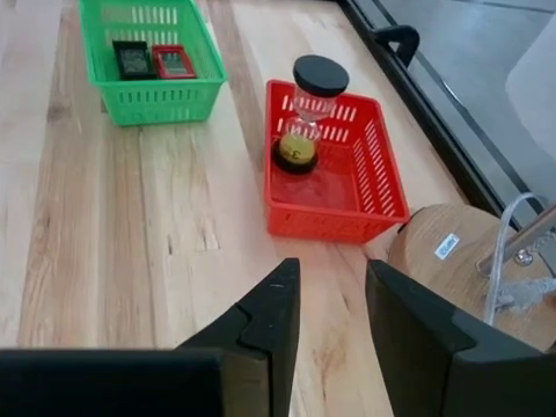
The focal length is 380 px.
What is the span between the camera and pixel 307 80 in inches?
11.52

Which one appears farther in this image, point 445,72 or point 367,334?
point 445,72

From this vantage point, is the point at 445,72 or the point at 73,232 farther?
the point at 445,72

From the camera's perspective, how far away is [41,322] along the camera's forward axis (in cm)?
24.3

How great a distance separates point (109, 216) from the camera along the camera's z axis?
0.300 m

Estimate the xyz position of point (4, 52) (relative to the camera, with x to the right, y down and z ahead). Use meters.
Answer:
(-0.274, -0.156, 0.390)

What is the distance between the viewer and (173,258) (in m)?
0.288

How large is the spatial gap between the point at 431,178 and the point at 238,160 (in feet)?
0.693

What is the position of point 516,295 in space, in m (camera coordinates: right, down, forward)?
(0.176, 0.065, 0.266)

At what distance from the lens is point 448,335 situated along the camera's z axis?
0.062 metres

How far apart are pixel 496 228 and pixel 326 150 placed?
0.180 metres

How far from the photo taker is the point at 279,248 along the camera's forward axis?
31.2cm

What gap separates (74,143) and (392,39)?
44.1 centimetres

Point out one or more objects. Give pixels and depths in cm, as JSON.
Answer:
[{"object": "black-topped sand timer", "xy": [309, 110], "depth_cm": 32.1}]

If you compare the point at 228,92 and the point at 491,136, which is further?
the point at 491,136

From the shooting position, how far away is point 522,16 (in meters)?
2.943

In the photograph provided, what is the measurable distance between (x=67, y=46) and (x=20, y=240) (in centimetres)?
24.7

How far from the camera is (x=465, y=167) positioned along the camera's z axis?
400 mm
